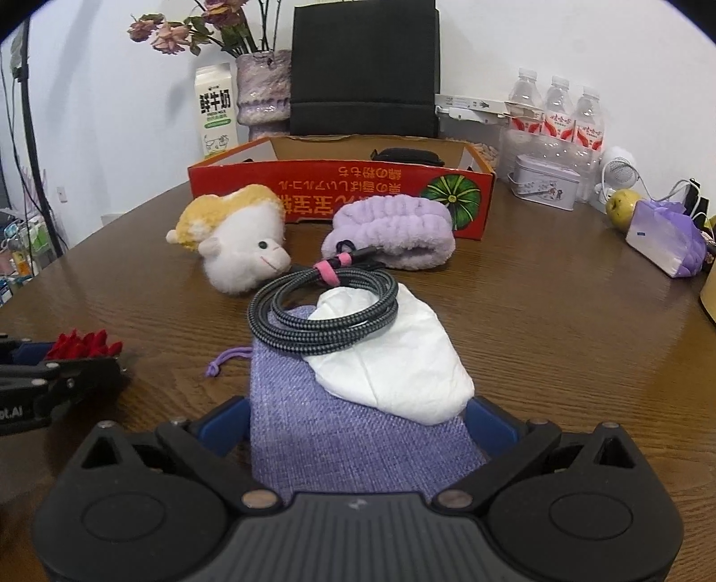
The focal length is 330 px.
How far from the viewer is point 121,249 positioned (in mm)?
324

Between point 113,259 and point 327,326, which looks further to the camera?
point 113,259

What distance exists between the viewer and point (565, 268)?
10.94 inches

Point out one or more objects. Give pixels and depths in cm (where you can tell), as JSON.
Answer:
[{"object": "flat purple drawstring pouch", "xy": [313, 429], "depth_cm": 14.4}, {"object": "lilac fuzzy band", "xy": [393, 237]}, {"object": "white folded cloth", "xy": [402, 373], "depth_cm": 14.8}, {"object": "purple packet", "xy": [665, 241]}, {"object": "apple", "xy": [621, 207], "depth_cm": 35.5}, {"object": "yellow-and-white plush", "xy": [241, 256], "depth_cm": 21.2}]

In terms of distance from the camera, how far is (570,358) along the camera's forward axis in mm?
184

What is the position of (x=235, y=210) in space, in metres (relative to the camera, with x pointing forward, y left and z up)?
(0.244, 0.100, 0.090)

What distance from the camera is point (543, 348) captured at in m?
0.191

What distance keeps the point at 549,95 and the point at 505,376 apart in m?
0.556

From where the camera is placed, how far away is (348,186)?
300mm

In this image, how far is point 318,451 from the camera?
135mm

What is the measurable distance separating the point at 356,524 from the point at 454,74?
0.669 m

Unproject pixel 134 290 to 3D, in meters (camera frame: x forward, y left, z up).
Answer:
(0.248, 0.200, 0.029)

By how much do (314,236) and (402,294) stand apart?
0.158 metres

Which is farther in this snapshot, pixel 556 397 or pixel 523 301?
pixel 523 301

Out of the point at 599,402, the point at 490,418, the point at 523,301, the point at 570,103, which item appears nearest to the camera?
the point at 490,418

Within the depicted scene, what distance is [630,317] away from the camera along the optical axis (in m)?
0.218

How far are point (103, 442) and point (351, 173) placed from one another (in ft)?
0.950

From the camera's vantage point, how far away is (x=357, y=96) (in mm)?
455
